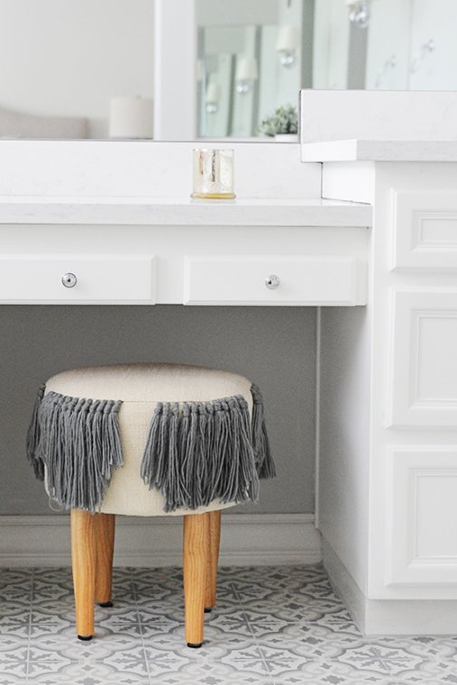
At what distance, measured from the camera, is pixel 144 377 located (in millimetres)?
2365

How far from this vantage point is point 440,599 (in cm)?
244

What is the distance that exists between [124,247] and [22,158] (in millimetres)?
485

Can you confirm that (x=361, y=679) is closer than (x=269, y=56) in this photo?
Yes

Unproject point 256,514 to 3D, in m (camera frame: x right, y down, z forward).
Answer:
(0.06, 0.38, 2.90)

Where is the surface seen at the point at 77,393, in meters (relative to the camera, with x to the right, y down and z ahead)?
(-0.27, 0.09, 2.28)

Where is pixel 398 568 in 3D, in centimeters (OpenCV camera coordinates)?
(31, 40, 239)

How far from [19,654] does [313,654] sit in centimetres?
52

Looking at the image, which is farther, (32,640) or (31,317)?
(31,317)

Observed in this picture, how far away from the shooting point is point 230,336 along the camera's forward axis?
9.38 feet

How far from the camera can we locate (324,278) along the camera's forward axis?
7.68ft

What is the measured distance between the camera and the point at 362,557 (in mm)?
2433

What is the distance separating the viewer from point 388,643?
96.0 inches

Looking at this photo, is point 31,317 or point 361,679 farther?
point 31,317

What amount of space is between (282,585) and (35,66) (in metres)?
1.21

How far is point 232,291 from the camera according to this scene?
92.3 inches

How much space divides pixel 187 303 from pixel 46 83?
0.63 m

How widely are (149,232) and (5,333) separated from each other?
633 mm

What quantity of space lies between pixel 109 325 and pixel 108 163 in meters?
0.37

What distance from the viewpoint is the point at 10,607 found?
2.55 meters

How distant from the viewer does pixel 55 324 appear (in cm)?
281
